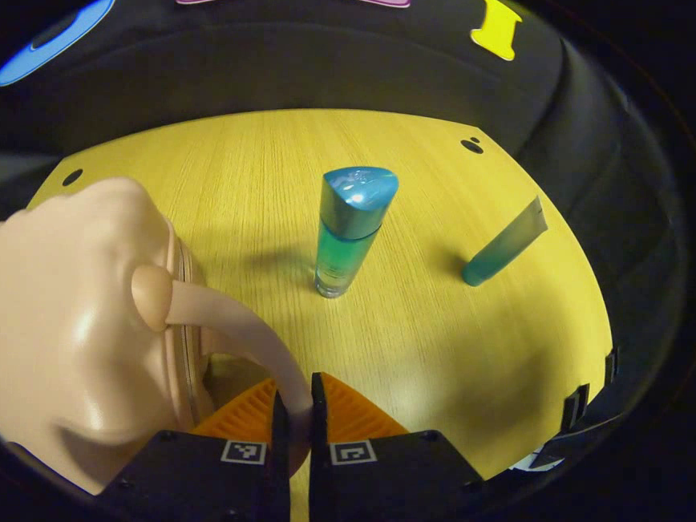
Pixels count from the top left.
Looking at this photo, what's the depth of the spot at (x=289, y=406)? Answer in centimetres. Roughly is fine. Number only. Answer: 10
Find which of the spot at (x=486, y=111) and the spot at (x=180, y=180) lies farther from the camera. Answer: spot at (x=486, y=111)
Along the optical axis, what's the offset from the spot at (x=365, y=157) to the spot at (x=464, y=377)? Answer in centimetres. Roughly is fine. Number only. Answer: -16
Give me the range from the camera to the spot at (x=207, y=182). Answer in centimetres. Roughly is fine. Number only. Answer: 30
